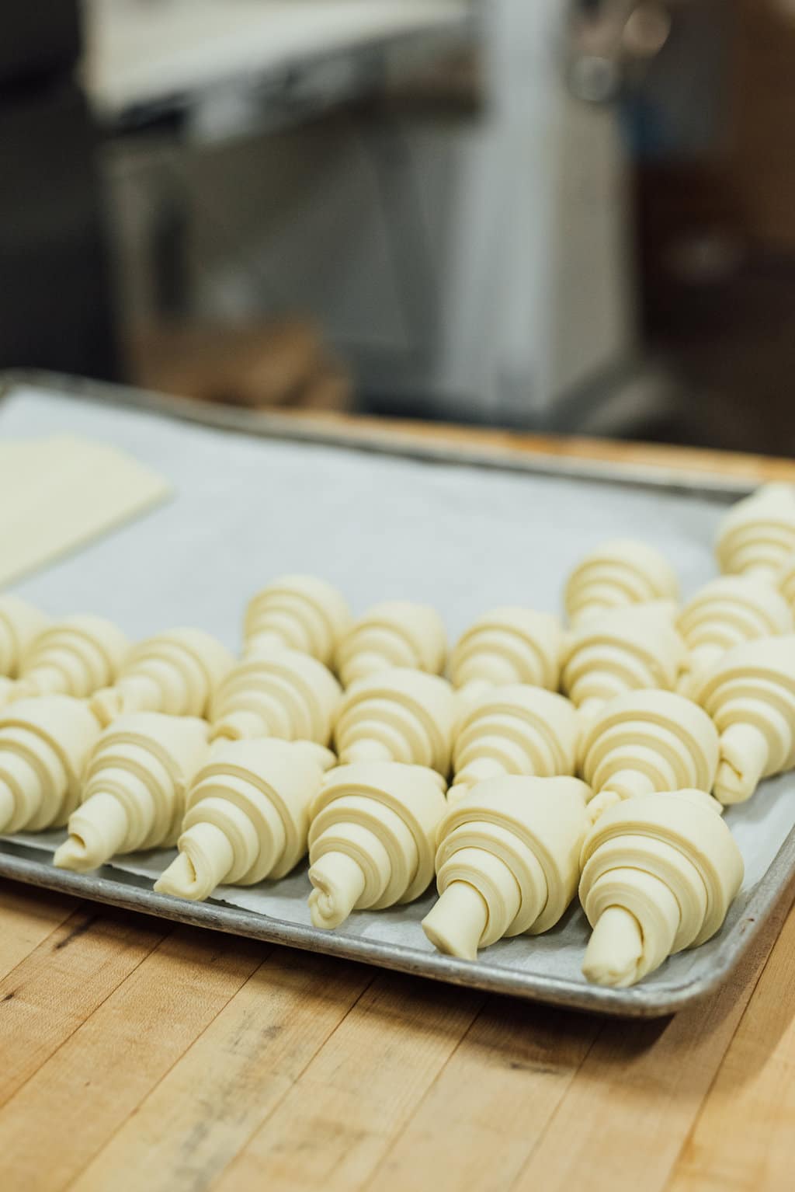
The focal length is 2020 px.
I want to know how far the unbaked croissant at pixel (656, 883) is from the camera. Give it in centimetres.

80.8 centimeters

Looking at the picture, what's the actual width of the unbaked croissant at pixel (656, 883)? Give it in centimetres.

6.3 centimeters

